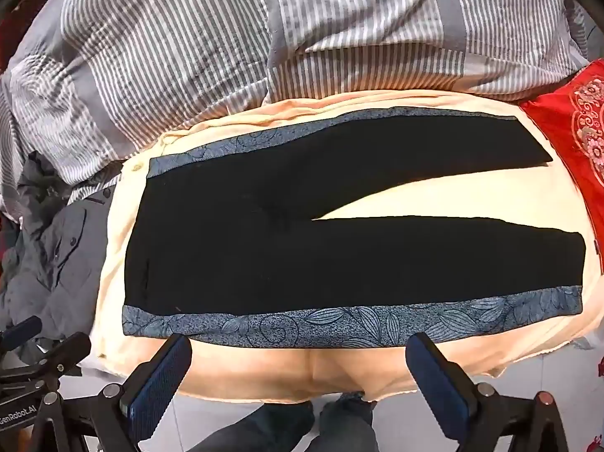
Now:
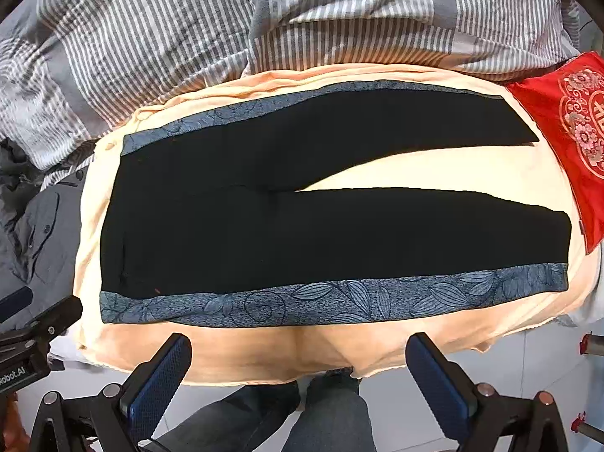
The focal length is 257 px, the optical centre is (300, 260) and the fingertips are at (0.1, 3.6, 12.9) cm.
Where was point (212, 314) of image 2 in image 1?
[229, 334]
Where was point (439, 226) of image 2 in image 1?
[451, 254]
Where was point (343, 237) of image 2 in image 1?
[356, 265]
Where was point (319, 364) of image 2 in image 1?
[330, 386]
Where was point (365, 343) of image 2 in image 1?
[375, 367]
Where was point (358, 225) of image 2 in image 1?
[371, 253]
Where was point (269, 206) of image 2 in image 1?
[286, 233]
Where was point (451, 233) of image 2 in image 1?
[462, 260]
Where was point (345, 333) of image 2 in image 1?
[356, 357]
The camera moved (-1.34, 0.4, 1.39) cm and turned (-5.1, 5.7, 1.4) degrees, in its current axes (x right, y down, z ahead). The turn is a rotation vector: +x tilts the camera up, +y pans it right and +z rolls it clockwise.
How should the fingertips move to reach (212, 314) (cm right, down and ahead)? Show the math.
Same point in image 1: (229, 334)
Lens distortion: small
Corrected for the turn = (229, 334) rotated by (5.1, -5.7, -1.4) degrees = (204, 314)
Shift in x = 204 − 212 = -8 px, too small to triangulate
Estimated depth ≈ 29.8 cm
Right of the camera ≈ -10.8 cm
Down from the camera ≈ 6.7 cm
From the fingertips = (right, down, depth) − fingertips = (-10.8, 6.7, 29.8) − (0.1, 3.6, 12.9) = (-10.9, 3.1, 16.9) cm
Would closing now pinch that exact spot? no
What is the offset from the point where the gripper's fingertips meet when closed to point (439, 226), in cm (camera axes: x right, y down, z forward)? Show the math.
Same point in image 1: (451, 254)
Lens distortion: too large to triangulate
Estimated depth ≈ 28.7 cm
Right of the camera ≈ 17.5 cm
Down from the camera ≈ -4.3 cm
From the fingertips = (right, down, depth) − fingertips = (17.5, -4.3, 28.7) − (0.1, 3.6, 12.9) = (17.4, -7.9, 15.8) cm
Would closing now pinch that exact spot? no
